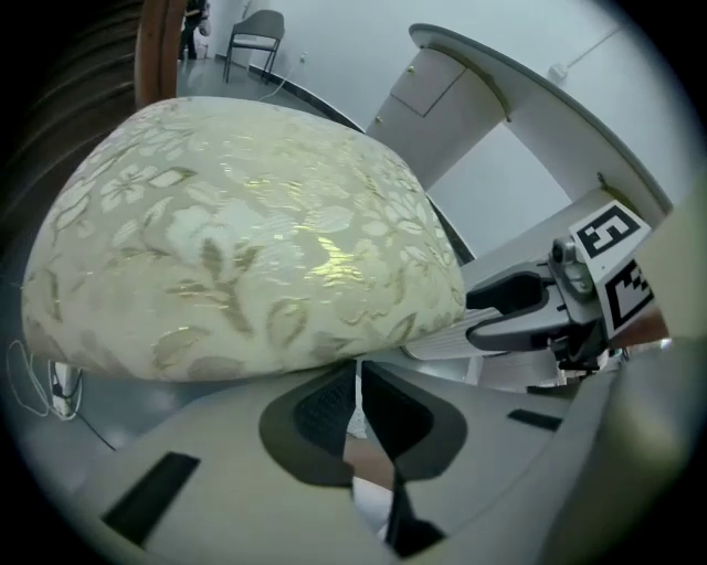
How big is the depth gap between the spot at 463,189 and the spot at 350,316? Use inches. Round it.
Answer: 31
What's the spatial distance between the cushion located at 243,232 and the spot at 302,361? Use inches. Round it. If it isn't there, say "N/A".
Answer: 3
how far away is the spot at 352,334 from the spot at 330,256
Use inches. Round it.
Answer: 2
